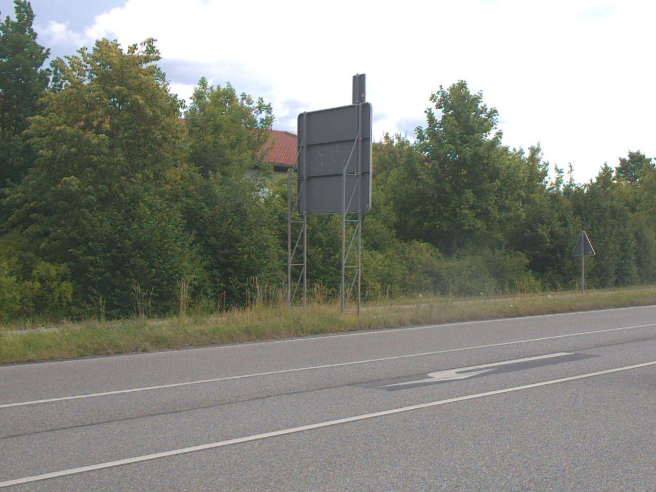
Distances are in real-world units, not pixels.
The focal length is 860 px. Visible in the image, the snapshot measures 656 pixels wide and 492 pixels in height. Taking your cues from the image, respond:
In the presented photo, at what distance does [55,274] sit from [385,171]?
1940 cm

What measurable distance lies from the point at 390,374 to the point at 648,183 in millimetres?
39404

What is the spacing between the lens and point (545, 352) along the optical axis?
1334cm

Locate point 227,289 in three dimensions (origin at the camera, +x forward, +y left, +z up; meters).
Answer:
(25.31, 2.95, -1.22)

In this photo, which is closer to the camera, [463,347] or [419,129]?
[463,347]

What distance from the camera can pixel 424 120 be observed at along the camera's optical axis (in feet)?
115

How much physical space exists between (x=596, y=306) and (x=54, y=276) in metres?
14.8

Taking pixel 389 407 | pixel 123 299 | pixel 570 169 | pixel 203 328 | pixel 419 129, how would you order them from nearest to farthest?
pixel 389 407, pixel 203 328, pixel 123 299, pixel 419 129, pixel 570 169

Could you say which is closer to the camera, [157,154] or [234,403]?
[234,403]

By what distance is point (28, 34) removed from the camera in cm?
3030

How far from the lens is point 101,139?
923 inches

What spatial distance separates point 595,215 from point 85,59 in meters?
24.4

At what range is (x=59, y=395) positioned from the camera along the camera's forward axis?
10026mm

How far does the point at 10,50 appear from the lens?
2953cm

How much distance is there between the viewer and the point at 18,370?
12.4 meters

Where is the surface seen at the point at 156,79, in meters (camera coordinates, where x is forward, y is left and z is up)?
(26.23, 5.22, 4.83)

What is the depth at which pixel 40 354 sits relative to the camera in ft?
44.4

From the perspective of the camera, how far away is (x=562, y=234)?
121 feet

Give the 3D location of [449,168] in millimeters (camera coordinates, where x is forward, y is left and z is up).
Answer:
(34130, -4887, 2964)

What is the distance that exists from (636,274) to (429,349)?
29.8 meters

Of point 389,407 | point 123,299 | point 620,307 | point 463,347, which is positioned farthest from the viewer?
point 620,307

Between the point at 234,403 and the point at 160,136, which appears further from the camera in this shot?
the point at 160,136

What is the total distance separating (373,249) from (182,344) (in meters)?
15.5
